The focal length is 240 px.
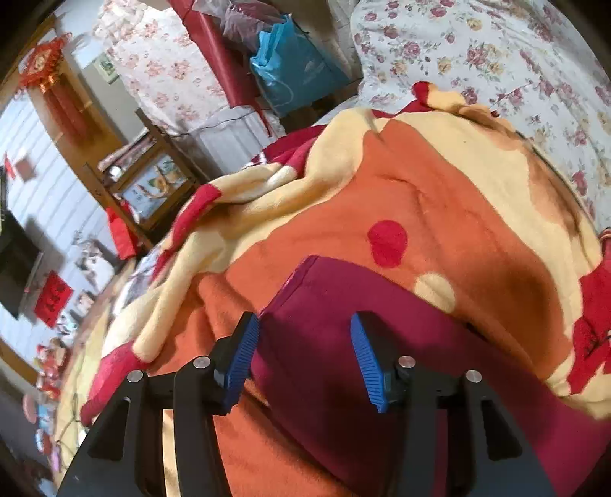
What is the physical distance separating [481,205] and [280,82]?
0.517 m

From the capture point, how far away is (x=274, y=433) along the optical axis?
3.61 inches

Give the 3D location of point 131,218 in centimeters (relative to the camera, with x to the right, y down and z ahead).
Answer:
(-74.8, -16.1, 79.9)

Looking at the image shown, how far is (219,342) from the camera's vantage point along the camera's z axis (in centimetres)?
9.1

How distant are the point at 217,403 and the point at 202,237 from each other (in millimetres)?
135

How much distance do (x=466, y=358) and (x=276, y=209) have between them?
16.0 cm

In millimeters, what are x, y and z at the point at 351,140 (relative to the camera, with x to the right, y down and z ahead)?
(37, -95, 174)

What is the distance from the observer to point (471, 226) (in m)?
0.119

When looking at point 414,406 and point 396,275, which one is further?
point 396,275

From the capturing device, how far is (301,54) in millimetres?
383

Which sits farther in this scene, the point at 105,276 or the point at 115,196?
the point at 105,276

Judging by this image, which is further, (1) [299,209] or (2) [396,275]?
(1) [299,209]

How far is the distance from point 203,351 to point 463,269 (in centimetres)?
16.0

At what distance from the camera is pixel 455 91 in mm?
188

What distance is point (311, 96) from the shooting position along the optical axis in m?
0.505

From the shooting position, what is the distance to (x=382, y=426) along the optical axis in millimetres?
87

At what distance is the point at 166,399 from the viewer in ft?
0.202
